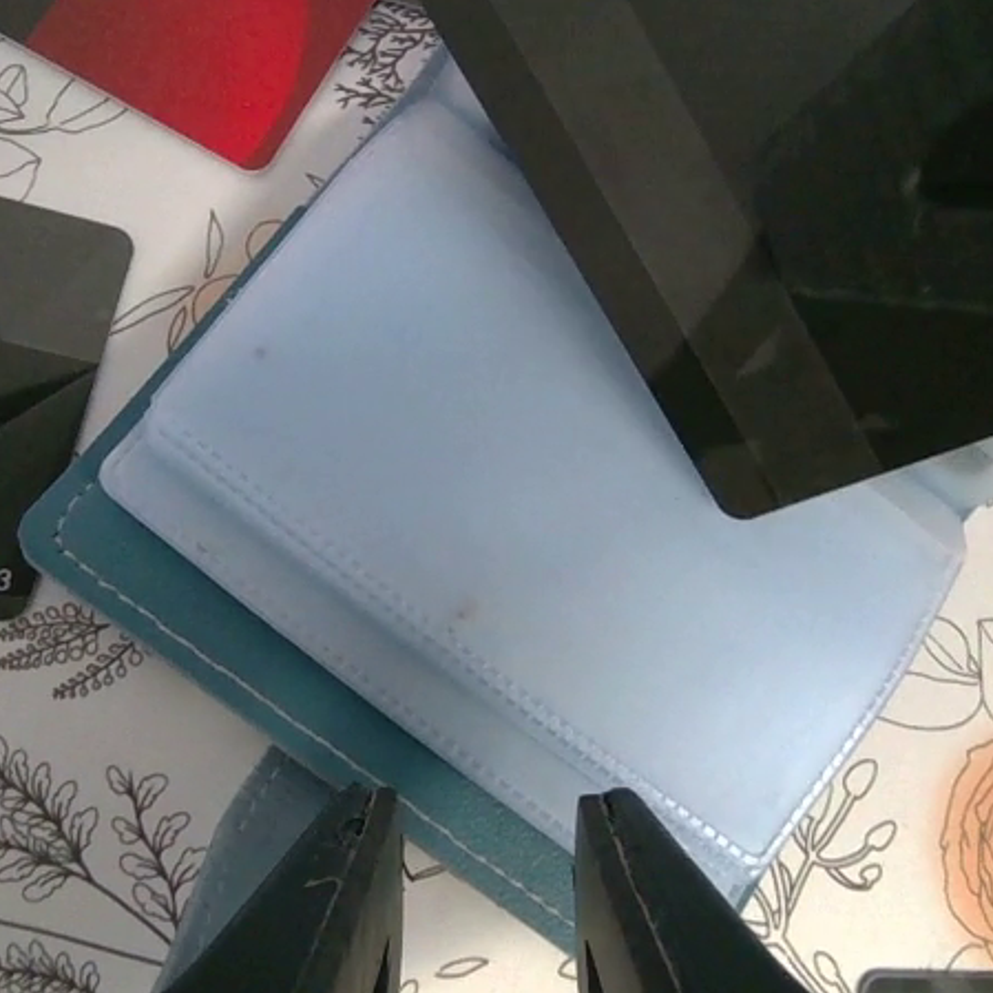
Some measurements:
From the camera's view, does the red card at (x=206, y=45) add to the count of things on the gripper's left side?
Yes
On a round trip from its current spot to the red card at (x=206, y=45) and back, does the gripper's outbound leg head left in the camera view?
Yes
